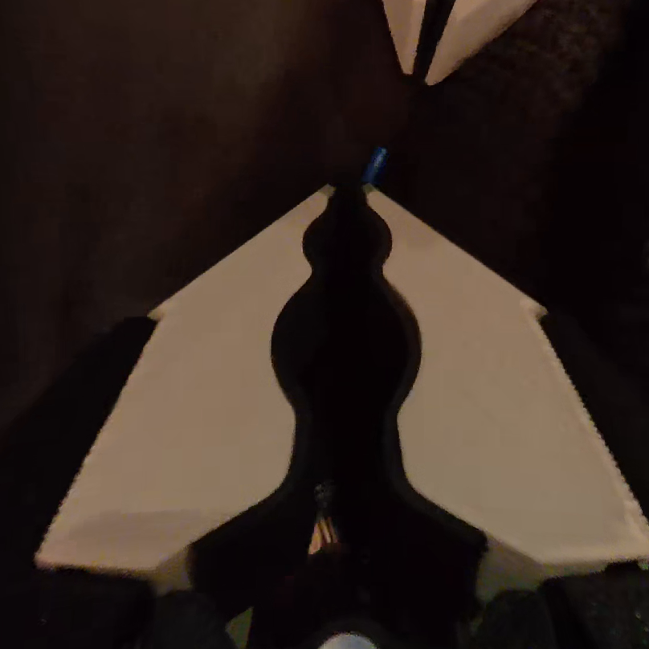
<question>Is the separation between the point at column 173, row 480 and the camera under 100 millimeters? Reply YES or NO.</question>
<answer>YES.</answer>
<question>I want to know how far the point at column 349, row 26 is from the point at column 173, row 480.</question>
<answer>114 millimeters or so.</answer>
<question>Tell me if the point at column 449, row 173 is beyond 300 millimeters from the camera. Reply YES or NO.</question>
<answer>NO.</answer>
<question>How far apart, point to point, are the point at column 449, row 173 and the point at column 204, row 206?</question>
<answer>roughly 58 millimeters</answer>
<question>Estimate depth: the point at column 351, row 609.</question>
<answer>The point at column 351, row 609 sits about 164 millimeters away.</answer>
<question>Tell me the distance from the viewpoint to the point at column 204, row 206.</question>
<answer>Somewhere near 145 millimeters.</answer>
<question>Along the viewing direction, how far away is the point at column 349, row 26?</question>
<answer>About 145 millimeters from the camera.</answer>
